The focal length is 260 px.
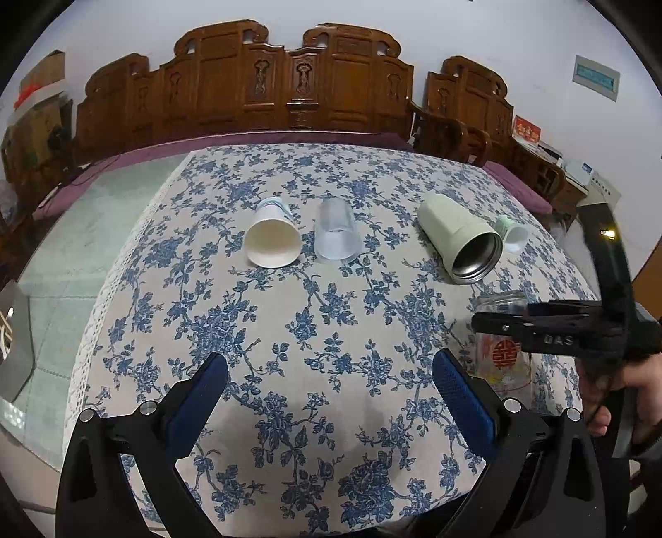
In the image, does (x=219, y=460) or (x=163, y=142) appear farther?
(x=163, y=142)

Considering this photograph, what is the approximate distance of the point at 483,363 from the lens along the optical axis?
203 mm

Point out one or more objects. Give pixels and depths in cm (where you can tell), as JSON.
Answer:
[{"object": "small green-white cup", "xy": [513, 233], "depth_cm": 38.7}, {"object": "clear plastic cup", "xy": [335, 236]}, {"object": "white paper cup", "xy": [273, 238], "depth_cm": 29.3}, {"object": "pale green steel flask", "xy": [459, 241], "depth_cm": 28.8}, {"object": "floral tablecloth", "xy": [289, 314], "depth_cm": 27.2}]

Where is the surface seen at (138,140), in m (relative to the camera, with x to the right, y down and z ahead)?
(-1.094, -0.803, 0.974)

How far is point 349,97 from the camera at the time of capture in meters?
1.08

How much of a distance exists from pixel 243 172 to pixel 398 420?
53.3cm

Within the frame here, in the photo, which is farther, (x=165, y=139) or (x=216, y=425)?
(x=165, y=139)

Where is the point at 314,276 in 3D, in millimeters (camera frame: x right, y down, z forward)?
(-20, -6, 314)

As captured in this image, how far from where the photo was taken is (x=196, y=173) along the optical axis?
1.599 ft

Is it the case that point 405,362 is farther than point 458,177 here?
No

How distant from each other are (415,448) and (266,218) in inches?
11.16

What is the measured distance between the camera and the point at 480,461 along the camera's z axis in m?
0.17

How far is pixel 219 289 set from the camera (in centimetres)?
28.3

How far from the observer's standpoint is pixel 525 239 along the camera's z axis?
1.269 ft

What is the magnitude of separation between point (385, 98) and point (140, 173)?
122.3cm

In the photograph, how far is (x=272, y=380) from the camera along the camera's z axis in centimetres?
21.9

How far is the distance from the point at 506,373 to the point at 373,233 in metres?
0.28

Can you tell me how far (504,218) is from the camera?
0.41 meters
